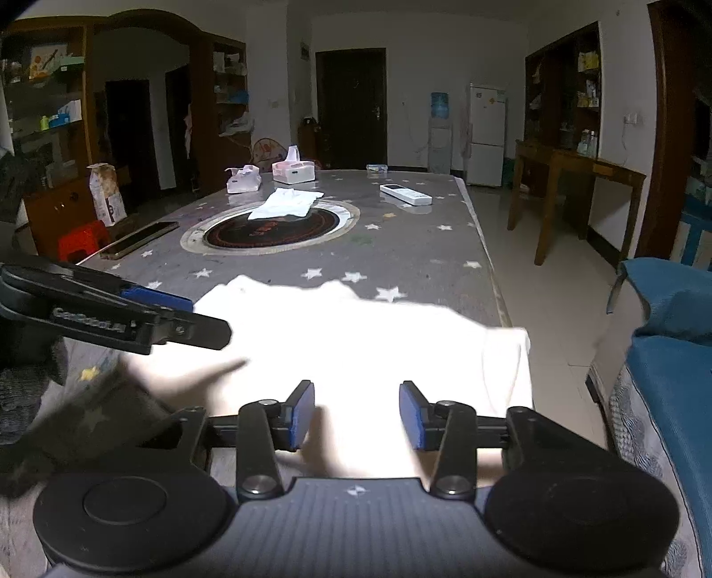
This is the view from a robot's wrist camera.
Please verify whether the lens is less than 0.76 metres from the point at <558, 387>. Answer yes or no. No.
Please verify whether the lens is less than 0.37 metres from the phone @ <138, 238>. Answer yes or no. No.
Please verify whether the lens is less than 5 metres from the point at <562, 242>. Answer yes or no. Yes.
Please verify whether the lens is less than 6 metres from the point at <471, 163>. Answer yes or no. Yes.
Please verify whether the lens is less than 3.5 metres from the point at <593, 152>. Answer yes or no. Yes.
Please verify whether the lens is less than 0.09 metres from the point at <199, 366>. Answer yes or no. No.
